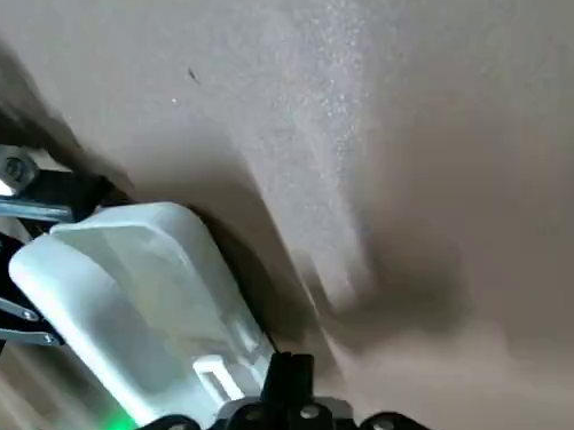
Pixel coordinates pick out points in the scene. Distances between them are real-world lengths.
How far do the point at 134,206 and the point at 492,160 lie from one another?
0.384ft

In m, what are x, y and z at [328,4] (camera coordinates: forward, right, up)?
(0.090, 0.009, 0.043)

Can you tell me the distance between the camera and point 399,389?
15.7 centimetres

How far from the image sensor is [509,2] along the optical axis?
0.07 meters

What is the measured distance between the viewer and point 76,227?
16.2cm

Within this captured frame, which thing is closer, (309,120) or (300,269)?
(309,120)

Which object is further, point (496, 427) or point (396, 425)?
point (496, 427)

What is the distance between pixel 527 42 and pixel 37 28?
0.14 meters

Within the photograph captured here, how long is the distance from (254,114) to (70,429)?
0.60m

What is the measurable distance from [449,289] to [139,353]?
119 mm

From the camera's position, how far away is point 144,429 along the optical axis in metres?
0.10

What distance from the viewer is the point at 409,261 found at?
0.12m

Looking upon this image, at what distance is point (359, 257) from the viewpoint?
12.9 centimetres

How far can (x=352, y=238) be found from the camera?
0.12m

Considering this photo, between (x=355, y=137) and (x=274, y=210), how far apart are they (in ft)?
0.13

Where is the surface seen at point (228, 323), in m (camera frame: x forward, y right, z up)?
(0.158, -0.020, -0.038)

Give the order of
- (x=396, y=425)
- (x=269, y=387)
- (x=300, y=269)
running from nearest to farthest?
(x=396, y=425) < (x=269, y=387) < (x=300, y=269)

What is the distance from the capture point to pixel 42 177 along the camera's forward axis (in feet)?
0.57

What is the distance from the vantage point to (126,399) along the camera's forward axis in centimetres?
17.7

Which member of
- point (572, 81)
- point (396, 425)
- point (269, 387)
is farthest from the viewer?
point (269, 387)

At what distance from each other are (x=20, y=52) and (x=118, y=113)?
0.04 m

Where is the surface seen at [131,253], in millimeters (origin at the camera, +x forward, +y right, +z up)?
(157, -53, -13)

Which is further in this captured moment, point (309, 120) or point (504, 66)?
point (309, 120)
